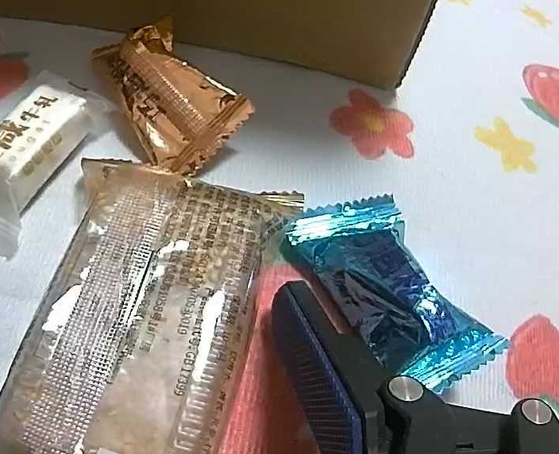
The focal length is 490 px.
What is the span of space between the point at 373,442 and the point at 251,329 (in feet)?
0.136

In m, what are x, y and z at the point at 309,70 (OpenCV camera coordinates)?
(0.013, -0.058, 0.179)

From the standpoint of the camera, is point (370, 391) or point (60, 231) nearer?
point (370, 391)

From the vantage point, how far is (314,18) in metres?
0.159

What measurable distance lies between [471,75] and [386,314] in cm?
13.9

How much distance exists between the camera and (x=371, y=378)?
3.48 inches

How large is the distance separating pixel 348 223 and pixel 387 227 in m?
0.011

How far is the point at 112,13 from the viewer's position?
162 millimetres

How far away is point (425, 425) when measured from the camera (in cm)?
7.7

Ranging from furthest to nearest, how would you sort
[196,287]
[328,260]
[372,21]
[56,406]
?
[372,21] > [328,260] > [196,287] > [56,406]

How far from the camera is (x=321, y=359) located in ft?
0.307

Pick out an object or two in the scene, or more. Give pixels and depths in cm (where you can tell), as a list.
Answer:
- long clear cracker pack (137, 338)
- white candy bar (26, 148): 11.6 cm
- orange wrapper (169, 100): 13.6 cm
- blue foil candy (383, 282): 11.6 cm

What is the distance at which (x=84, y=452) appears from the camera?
0.079 metres

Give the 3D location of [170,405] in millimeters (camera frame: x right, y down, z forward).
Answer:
(-19, 35, 89)

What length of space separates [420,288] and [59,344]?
3.20 inches

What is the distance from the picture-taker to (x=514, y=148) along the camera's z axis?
183 mm

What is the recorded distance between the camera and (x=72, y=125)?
0.421 ft

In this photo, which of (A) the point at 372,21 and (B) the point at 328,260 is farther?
(A) the point at 372,21
